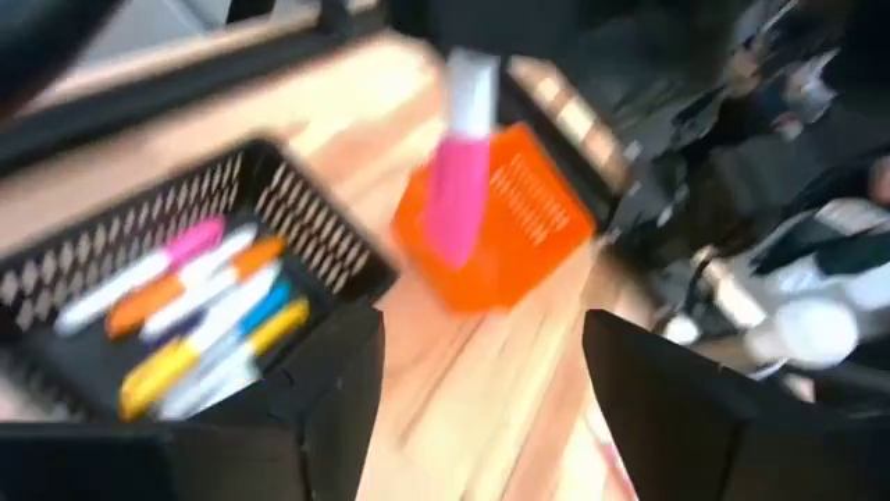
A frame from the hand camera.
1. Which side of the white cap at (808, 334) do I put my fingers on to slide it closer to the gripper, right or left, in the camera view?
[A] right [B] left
[A]
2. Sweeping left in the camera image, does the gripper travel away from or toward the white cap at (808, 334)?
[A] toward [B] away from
[B]
